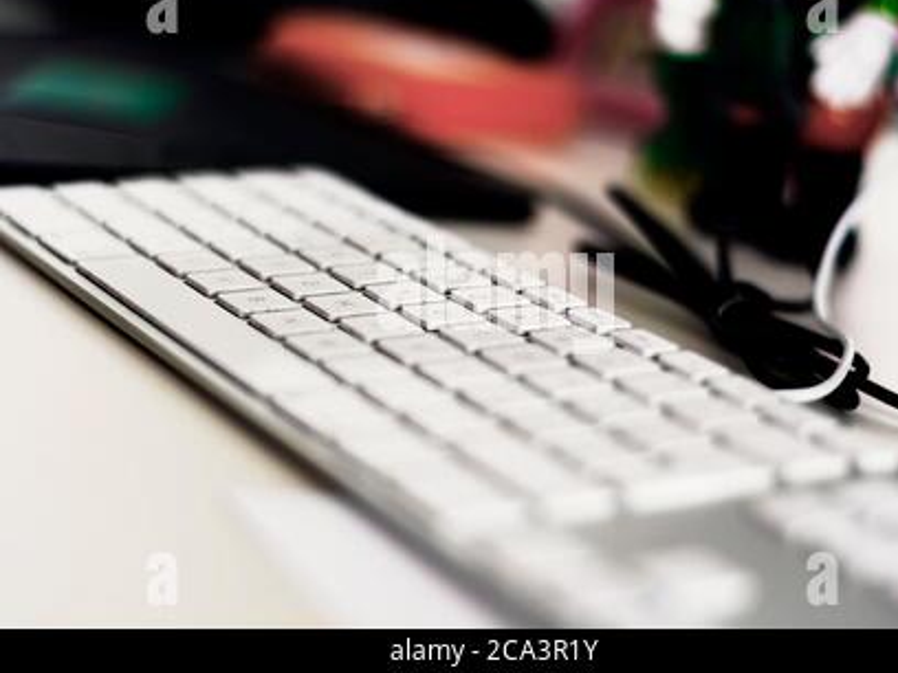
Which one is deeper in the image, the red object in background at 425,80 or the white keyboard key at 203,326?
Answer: The red object in background.
